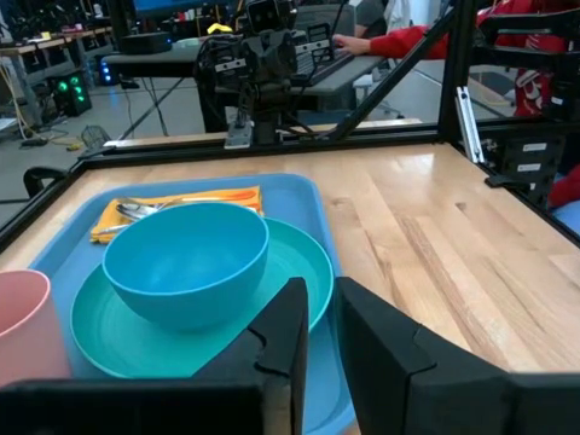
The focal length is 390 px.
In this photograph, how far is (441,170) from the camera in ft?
2.14

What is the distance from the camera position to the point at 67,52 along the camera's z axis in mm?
3951

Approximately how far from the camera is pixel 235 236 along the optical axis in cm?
40.4

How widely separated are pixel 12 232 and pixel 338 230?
18.05 inches

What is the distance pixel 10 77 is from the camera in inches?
135.99

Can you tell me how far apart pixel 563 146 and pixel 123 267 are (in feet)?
2.70

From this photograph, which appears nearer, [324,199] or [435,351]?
[435,351]

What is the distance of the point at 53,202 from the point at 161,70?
561 mm

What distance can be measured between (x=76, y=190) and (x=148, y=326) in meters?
0.42

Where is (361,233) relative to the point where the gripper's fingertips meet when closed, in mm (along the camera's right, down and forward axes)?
(84, 1, 391)

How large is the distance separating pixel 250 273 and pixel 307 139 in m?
0.49

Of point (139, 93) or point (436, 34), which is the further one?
point (139, 93)

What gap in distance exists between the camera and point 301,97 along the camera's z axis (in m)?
0.95

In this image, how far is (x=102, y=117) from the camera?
363.1 cm

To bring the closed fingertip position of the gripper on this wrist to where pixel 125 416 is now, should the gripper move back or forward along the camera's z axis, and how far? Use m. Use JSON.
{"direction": "back", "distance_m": 0.074}

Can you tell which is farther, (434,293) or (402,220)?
(402,220)

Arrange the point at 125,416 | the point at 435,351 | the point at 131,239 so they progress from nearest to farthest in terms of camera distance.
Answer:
the point at 125,416
the point at 435,351
the point at 131,239

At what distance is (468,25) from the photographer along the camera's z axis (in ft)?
2.17

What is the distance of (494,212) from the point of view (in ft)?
1.72

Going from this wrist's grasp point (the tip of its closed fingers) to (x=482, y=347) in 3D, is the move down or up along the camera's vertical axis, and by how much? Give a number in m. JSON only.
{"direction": "down", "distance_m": 0.090}

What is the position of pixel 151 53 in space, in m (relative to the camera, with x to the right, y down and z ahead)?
(-0.380, -0.449, 1.062)

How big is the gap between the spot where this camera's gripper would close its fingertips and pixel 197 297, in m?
0.20

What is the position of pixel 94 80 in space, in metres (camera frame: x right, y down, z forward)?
(-2.230, -1.567, 4.397)

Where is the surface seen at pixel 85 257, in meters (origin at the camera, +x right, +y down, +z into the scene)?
(-0.260, 0.051, 0.487)

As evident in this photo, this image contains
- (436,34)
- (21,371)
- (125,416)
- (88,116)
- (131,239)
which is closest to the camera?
(125,416)

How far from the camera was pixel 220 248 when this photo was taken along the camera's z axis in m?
0.41

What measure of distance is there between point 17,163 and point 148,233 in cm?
333.8
